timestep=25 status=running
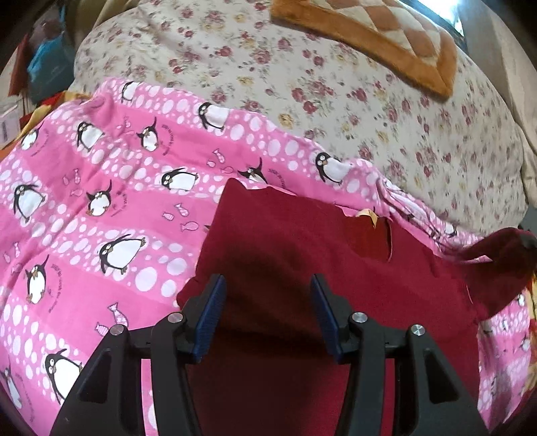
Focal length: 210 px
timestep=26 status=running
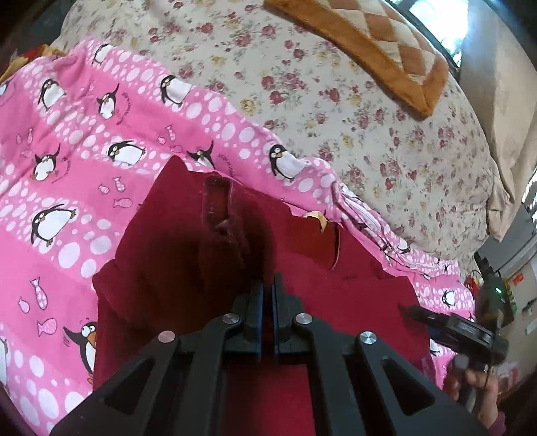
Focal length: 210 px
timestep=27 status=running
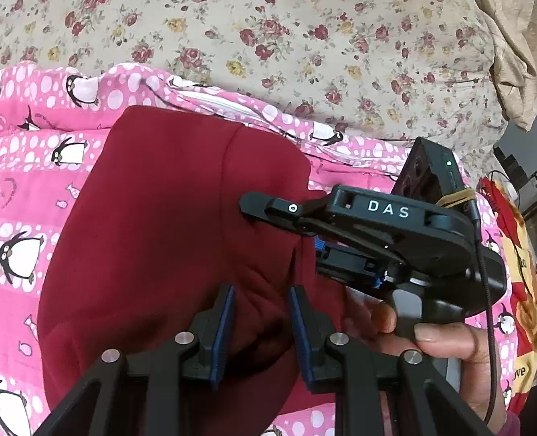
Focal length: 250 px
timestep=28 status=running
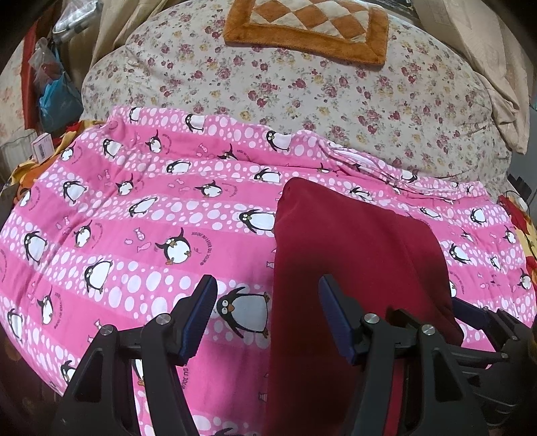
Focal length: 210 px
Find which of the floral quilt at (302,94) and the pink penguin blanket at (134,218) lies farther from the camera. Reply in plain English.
Between the floral quilt at (302,94) and the pink penguin blanket at (134,218), the object deeper in the scene is the floral quilt.
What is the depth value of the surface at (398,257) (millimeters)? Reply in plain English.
The camera is separated from the surface at (398,257) by 169 mm.
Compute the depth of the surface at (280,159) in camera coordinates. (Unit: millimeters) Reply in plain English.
Relative to the camera, the surface at (280,159) sits at a depth of 405 mm.
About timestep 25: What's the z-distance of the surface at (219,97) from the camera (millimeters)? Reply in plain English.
The estimated depth of the surface at (219,97) from the camera is 288 mm.
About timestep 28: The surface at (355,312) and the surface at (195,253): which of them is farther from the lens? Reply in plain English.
Of the surface at (355,312) and the surface at (195,253), the more remote from the camera is the surface at (195,253).
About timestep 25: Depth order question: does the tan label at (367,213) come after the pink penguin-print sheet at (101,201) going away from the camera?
yes
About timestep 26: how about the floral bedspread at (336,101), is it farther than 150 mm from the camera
yes
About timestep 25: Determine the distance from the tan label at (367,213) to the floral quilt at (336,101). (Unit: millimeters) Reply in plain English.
Taking depth into account, the tan label at (367,213) and the floral quilt at (336,101) are 191 mm apart.
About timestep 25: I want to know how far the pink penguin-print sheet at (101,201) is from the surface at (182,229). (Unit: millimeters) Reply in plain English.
Taking depth into account, the pink penguin-print sheet at (101,201) and the surface at (182,229) are 133 mm apart.
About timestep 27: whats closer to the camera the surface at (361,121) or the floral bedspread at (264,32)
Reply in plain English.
When the surface at (361,121) and the floral bedspread at (264,32) are compared by distance to the camera, the closer is the floral bedspread at (264,32).
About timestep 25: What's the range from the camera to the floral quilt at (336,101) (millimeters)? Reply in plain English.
The range from the camera to the floral quilt at (336,101) is 284 mm.
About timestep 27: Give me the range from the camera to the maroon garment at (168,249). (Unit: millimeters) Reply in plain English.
The picture puts the maroon garment at (168,249) at a depth of 142 mm.
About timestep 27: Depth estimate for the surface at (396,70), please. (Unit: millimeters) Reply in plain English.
The surface at (396,70) has a depth from the camera of 331 mm.
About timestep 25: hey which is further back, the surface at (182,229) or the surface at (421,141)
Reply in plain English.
Measured from the camera, the farther of the surface at (182,229) and the surface at (421,141) is the surface at (421,141).
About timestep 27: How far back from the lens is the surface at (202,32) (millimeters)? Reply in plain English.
Looking through the camera, the surface at (202,32) is about 234 mm away.
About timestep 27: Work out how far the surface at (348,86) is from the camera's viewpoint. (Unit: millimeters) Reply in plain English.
The distance from the camera to the surface at (348,86) is 311 mm.
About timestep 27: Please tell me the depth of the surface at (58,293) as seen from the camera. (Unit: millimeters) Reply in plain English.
The estimated depth of the surface at (58,293) from the camera is 102 mm.
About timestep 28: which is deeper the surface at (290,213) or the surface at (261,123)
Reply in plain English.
Looking at the surface at (290,213) and the surface at (261,123), the one further back is the surface at (261,123).
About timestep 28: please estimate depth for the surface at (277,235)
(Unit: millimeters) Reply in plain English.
The z-distance from the camera to the surface at (277,235) is 201 mm.
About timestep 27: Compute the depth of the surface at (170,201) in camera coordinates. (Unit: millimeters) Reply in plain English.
The depth of the surface at (170,201) is 156 mm.
